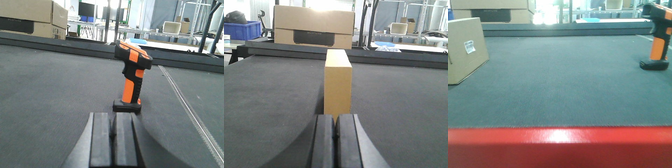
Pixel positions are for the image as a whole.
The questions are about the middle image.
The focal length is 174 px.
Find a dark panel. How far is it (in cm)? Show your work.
Location: (314, 38)
Edges: (293, 36), (334, 39)
Span in pixels = sqrt((334 - 293)**2 + (39 - 36)**2) = 41 px
True span ~ 23.9 cm
Distance from the camera = focal length * true span / span in pixels = 174 * 23.9 / 41 = 101.4 cm
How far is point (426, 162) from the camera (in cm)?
32.2
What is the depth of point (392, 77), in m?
0.818
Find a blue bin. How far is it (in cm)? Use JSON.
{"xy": [241, 29], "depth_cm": 160.9}
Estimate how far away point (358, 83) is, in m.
0.708
